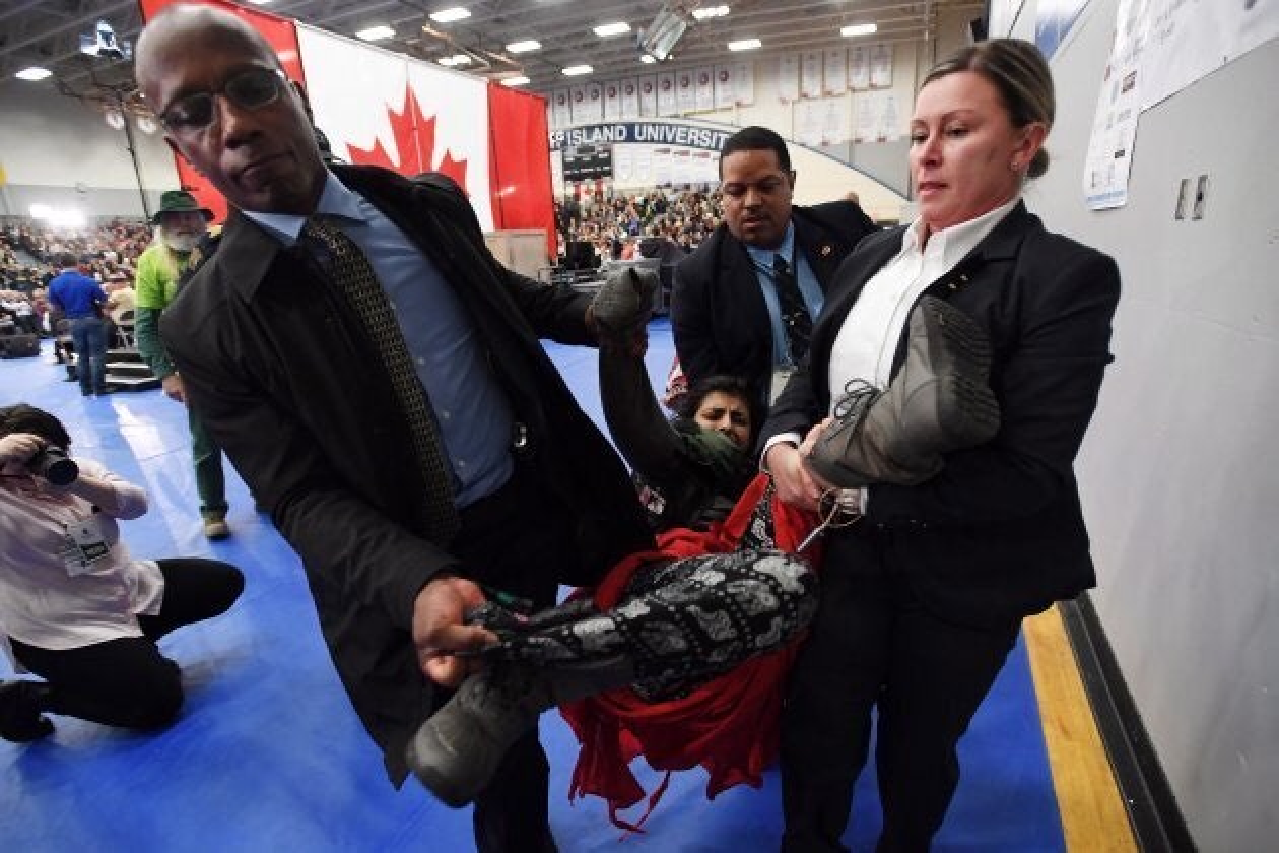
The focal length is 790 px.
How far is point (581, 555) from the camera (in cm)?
126.2
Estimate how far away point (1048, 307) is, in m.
0.911
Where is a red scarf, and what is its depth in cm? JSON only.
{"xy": [703, 713], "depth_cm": 121.1}
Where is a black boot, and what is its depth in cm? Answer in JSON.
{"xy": [498, 719], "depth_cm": 90.4}
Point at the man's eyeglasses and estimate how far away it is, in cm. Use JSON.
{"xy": [230, 90], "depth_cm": 94.0}
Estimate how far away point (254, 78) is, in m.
0.951
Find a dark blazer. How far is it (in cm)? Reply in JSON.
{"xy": [362, 435], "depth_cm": 100.1}
